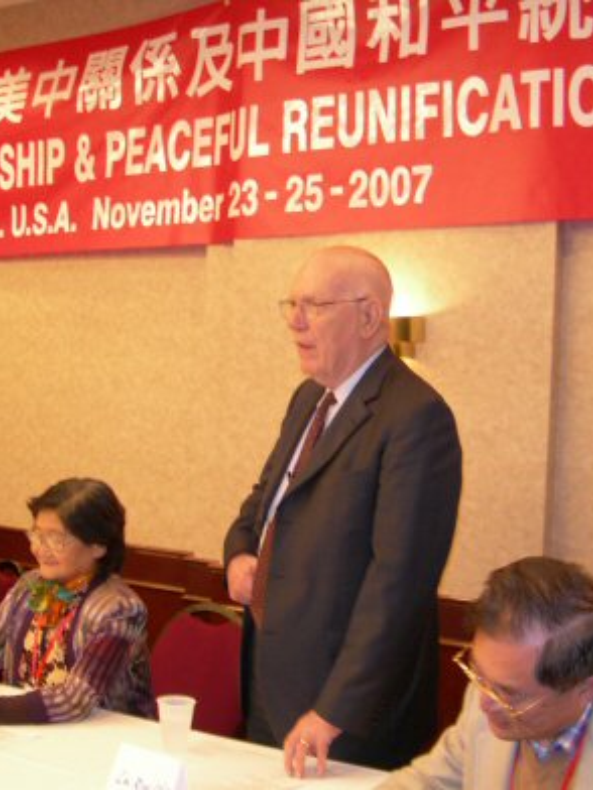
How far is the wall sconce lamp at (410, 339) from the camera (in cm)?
363.7
